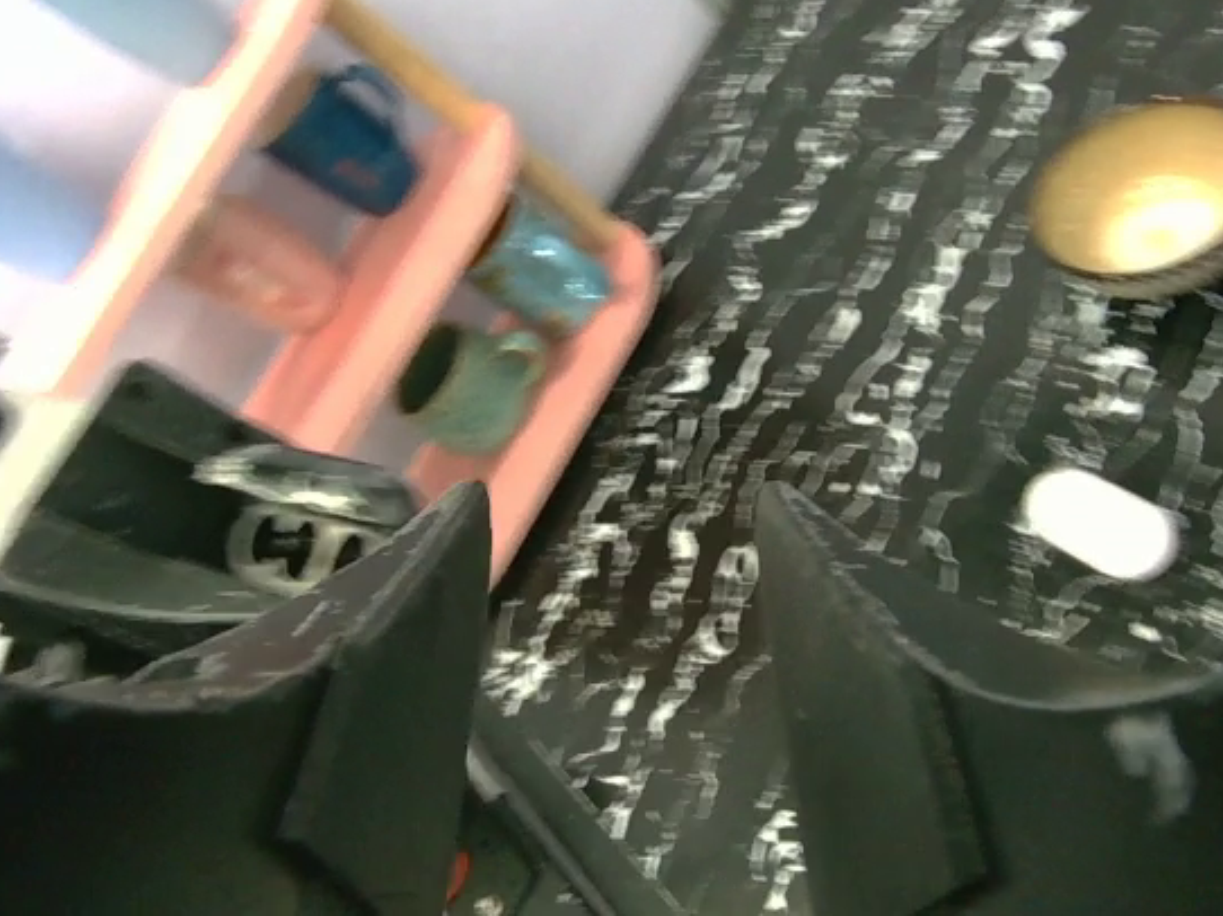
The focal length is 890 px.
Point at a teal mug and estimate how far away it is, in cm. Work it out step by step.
Position in the image: (470, 380)
Edge pixels: (440, 442), (495, 333)
Apparent size = √((495 - 440)² + (442 - 333)²) = 122 px
Real size ≈ 9.9 cm
Depth = focal length · real size / apparent size = 890 · 9.9 / 122 = 72.2 cm
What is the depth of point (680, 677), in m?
0.566
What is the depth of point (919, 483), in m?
0.519
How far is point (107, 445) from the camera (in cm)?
26.7
